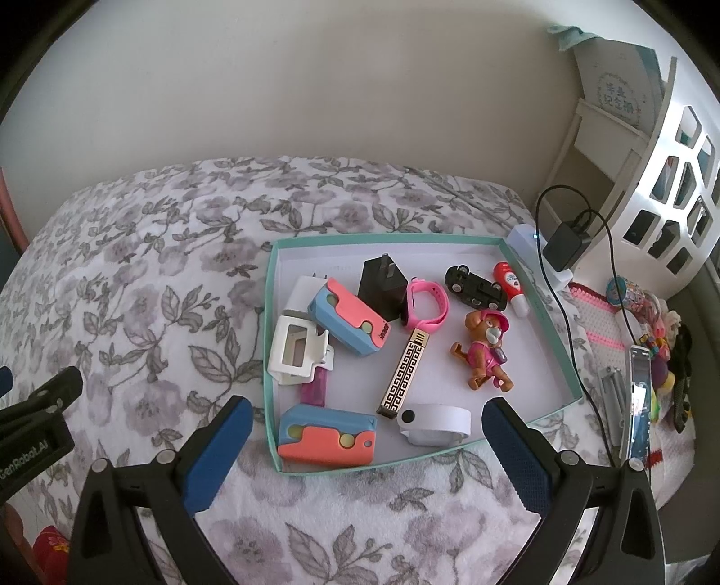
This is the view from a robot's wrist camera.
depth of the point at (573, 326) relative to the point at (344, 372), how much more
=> 64mm.
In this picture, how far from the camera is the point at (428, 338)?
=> 242mm.
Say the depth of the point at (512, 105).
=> 373mm.
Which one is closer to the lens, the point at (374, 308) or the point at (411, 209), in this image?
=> The point at (374, 308).
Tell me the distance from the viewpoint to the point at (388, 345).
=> 252mm.
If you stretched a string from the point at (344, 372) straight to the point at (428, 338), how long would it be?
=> 79mm.
